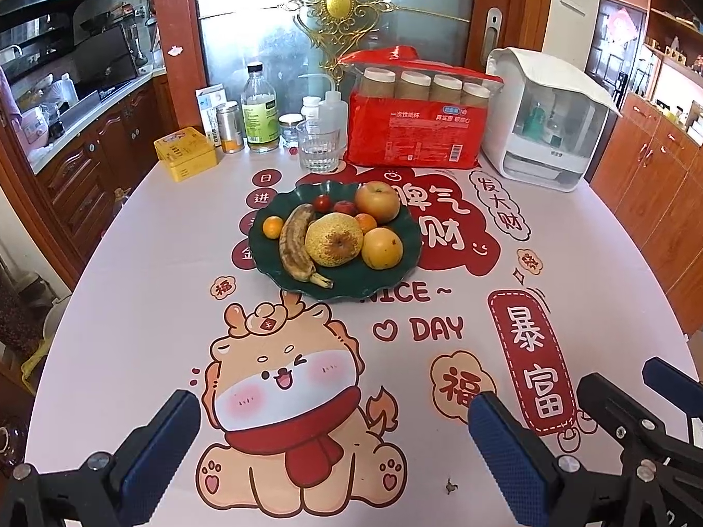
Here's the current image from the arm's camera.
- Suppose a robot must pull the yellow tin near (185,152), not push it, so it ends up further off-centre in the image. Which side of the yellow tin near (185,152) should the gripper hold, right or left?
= left
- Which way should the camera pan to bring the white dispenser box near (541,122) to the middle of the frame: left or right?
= right
